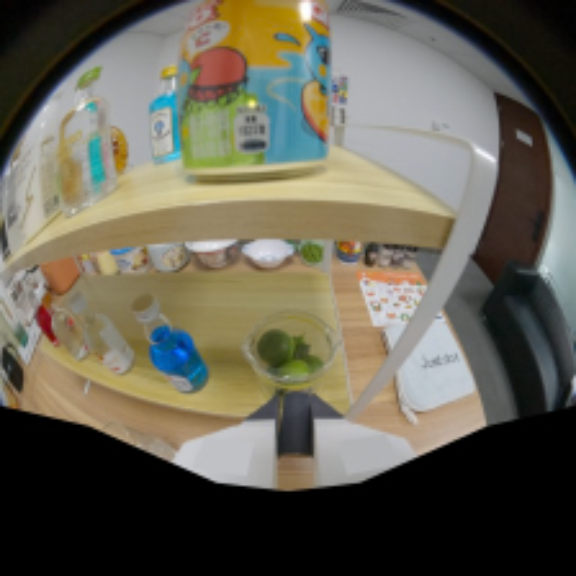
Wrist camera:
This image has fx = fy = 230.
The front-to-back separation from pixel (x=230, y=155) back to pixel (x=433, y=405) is 224 mm.
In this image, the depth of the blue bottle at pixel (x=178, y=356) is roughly 145 mm.
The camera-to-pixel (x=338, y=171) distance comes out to 77 mm.
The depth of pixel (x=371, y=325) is 440 mm.
